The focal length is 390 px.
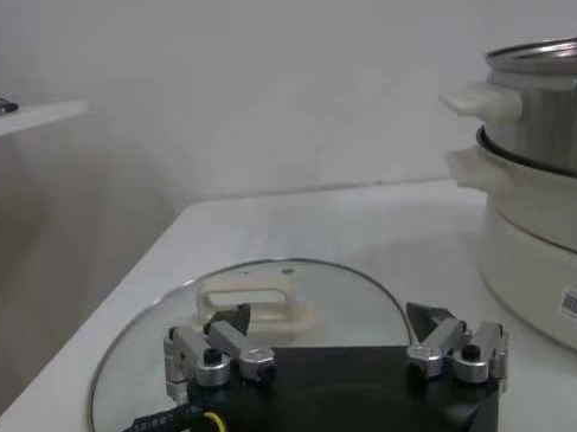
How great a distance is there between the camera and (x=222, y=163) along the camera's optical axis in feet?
2.33

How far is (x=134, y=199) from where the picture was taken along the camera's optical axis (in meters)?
0.76

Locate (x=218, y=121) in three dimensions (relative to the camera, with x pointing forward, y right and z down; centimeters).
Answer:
(67.9, -12.0, -16.3)

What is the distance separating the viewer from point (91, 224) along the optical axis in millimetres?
795

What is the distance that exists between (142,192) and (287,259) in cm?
39.6

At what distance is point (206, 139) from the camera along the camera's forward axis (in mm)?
695

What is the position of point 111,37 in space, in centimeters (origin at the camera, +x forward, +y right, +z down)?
(64.3, -28.5, -28.9)

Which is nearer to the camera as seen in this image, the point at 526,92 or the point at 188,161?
the point at 526,92

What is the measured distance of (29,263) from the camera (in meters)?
0.85

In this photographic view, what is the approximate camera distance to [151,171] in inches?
28.90

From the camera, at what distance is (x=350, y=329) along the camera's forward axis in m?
0.36

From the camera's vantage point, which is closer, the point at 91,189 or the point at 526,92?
the point at 526,92

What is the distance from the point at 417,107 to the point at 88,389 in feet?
1.91

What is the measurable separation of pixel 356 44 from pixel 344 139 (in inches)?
5.91

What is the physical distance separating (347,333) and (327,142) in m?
0.39

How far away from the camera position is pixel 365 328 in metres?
0.36

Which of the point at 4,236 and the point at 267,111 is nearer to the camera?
the point at 267,111

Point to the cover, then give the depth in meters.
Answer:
(329, 289), 0.417 meters
